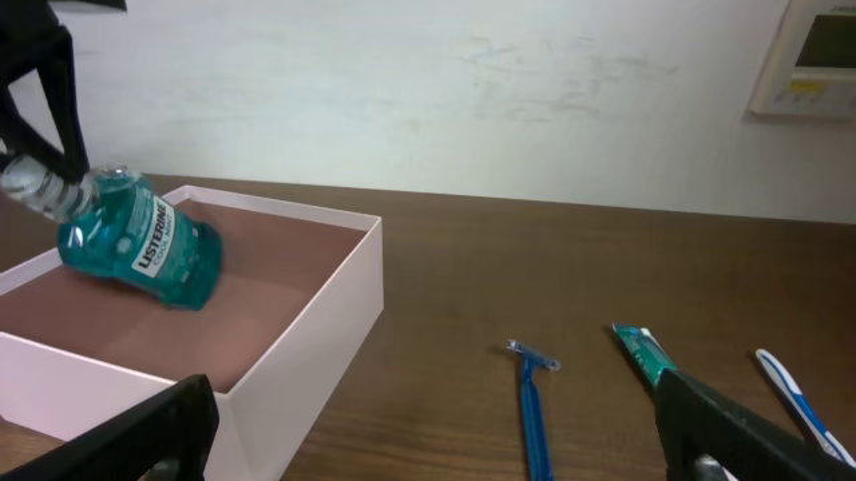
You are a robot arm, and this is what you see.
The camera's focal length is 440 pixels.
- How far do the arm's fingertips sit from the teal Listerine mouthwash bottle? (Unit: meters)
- Roughly 0.27 m.
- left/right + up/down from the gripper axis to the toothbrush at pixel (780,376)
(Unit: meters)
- Shift 0.27 m right and 0.16 m down.
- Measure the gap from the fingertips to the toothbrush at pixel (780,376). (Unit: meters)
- The toothbrush at pixel (780,376) is 0.36 m away.
